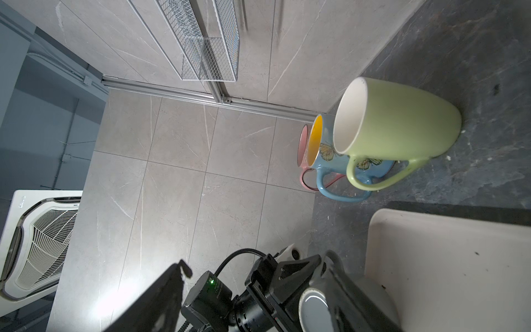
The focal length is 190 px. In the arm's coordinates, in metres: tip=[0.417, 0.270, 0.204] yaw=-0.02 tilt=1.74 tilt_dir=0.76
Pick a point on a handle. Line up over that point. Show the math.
Handle: at (415, 163)
Where the gripper would land: right of the picture
Error right in the picture: about 0.130 m (measured parallel to the ground, though from here the point appears left of the landing spot)
Error up in the picture: about 0.092 m
Picture right, in the arm's axes = (cos(yaw), sin(yaw)) = (cos(-0.02), sin(-0.02)) = (1.000, -0.020)
Picture up, in the arm's axes = (-sin(yaw), cos(yaw)) = (0.020, 1.000)
Move = error right * picture right + error up * picture up = 0.130 * (1.000, -0.020) + 0.092 * (0.020, 1.000) = (0.132, 0.089) m
New position = tip + move = (0.417, 0.270) + (0.132, 0.089) = (0.549, 0.359) m
Length of the move = sqrt(0.132^2 + 0.089^2) = 0.159 m
Lined up to begin with (within 0.02 m)? 0.159 >= 0.02, so no
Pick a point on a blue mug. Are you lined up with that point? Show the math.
Blue mug: at (325, 159)
Where the gripper would land: right of the picture
Error right in the picture: about 0.142 m (measured parallel to the ground, though from here the point appears left of the landing spot)
Error up in the picture: about 0.161 m
Picture right, in the arm's axes = (cos(yaw), sin(yaw)) = (cos(-0.02), sin(-0.02)) = (1.000, -0.020)
Picture up, in the arm's axes = (-sin(yaw), cos(yaw)) = (0.020, 1.000)
Move = error right * picture right + error up * picture up = 0.142 * (1.000, -0.020) + 0.161 * (0.020, 1.000) = (0.145, 0.158) m
New position = tip + move = (0.417, 0.270) + (0.145, 0.158) = (0.562, 0.428) m
Length of the move = sqrt(0.145^2 + 0.158^2) = 0.214 m
Lined up (within 0.02 m)? 0.214 >= 0.02, so no
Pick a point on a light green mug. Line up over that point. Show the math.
Light green mug: at (395, 122)
Where the gripper would land: right of the picture
Error right in the picture: about 0.146 m (measured parallel to the ground, though from here the point appears left of the landing spot)
Error up in the picture: about 0.054 m
Picture right, in the arm's axes = (cos(yaw), sin(yaw)) = (cos(-0.02), sin(-0.02)) = (1.000, -0.020)
Picture up, in the arm's axes = (-sin(yaw), cos(yaw)) = (0.020, 1.000)
Move = error right * picture right + error up * picture up = 0.146 * (1.000, -0.020) + 0.054 * (0.020, 1.000) = (0.147, 0.051) m
New position = tip + move = (0.417, 0.270) + (0.147, 0.051) = (0.564, 0.321) m
Length of the move = sqrt(0.147^2 + 0.051^2) = 0.156 m
Lined up to begin with (within 0.02 m)? 0.156 >= 0.02, so no
